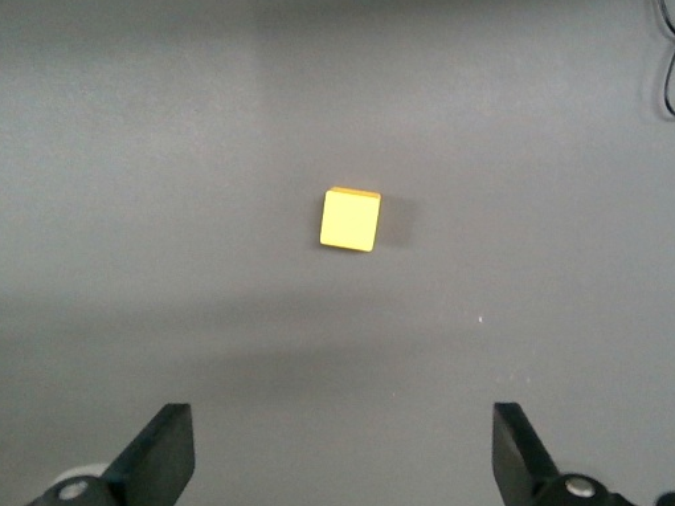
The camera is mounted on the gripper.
Looking at this photo, what's the depth of the block at pixel (x=348, y=219)? A rough figure will do. 0.48 metres
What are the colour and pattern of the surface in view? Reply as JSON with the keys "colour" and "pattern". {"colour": "grey", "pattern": "plain"}
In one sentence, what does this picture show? A yellow block sits on a plain grey surface, with two dark gripper fingers at the bottom edge and a bit of black cable at the upper right.
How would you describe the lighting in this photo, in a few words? Dim and soft, with faint shadows
